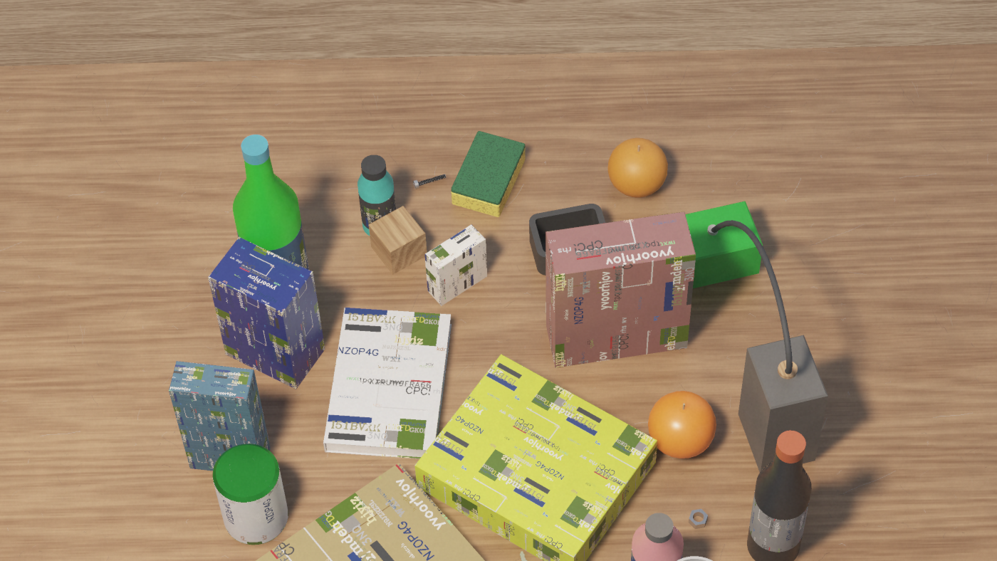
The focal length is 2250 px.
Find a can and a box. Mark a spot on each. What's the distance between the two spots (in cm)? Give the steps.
Can: pixel (251, 493), depth ≈ 247.3 cm
Box: pixel (619, 288), depth ≈ 256.4 cm
Gap in the image plane ≈ 46.8 cm
Depth gap = 256.4 - 247.3 = 9.1 cm
Straight-line distance = sqrt(gap in the image plane^2 + depth gap^2) = sqrt(46.8^2 + 9.1^2) = 47.7 cm
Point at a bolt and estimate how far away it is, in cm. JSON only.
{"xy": [427, 181], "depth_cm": 283.4}
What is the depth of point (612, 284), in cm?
255.4
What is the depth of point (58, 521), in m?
2.583
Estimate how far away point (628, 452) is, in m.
2.558
